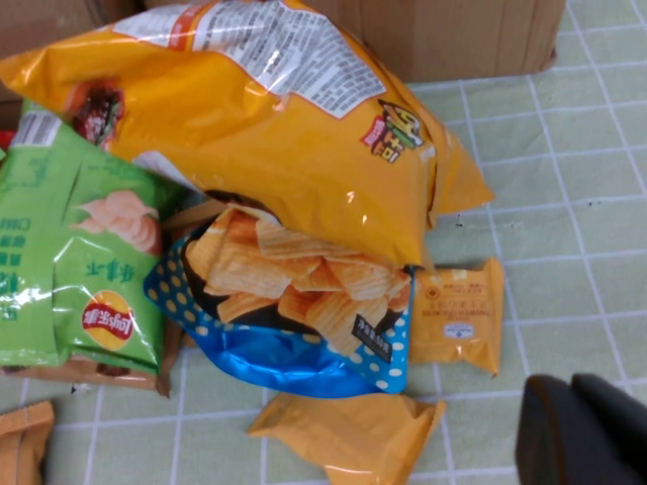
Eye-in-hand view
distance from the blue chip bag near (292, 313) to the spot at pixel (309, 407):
5.8 cm
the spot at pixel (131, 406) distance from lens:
34.4 cm
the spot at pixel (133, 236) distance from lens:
32.5 cm
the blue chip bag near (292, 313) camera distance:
27.9 cm
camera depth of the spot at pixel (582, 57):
45.1 cm
